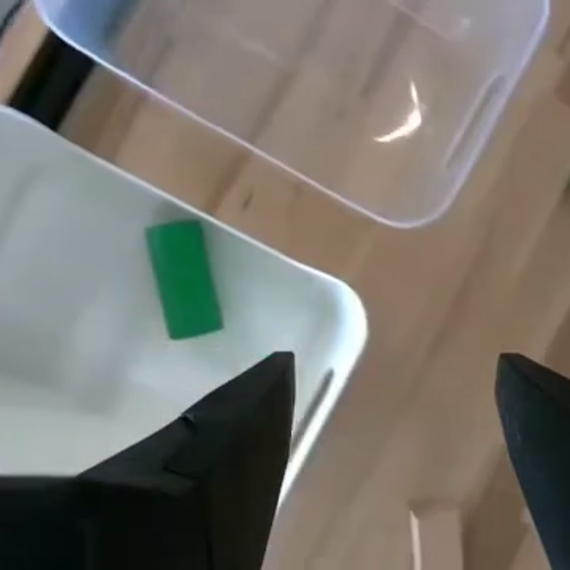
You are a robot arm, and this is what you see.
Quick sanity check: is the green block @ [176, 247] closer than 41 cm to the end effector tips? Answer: yes
